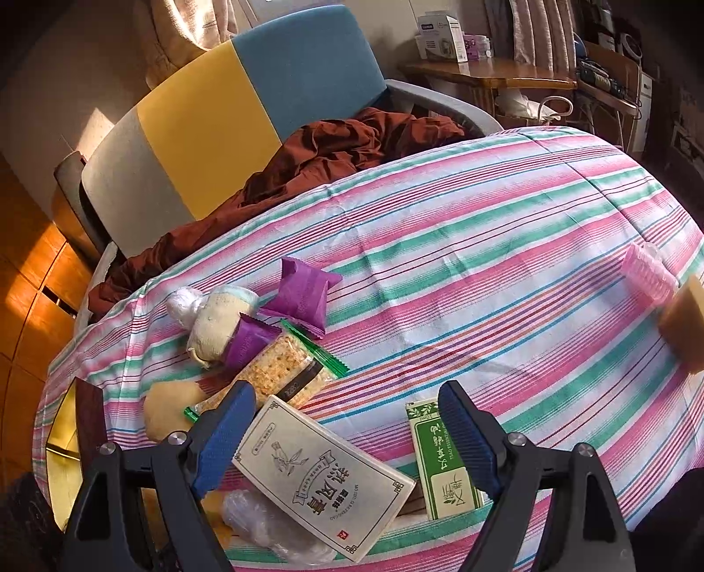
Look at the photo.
nearer of the rust-red cloth @ (330, 145) and the green box @ (440, 467):
the green box
nearer of the cream box @ (326, 475) and the point at (147, 288):
the cream box @ (326, 475)
nearer of the point at (471, 340) and the chair @ (211, 110):
the point at (471, 340)
nearer of the point at (408, 385) and the point at (531, 444):
the point at (531, 444)
nearer of the point at (333, 196) and the point at (361, 90):
the point at (333, 196)
camera range to the point at (450, 330):
7.5 in
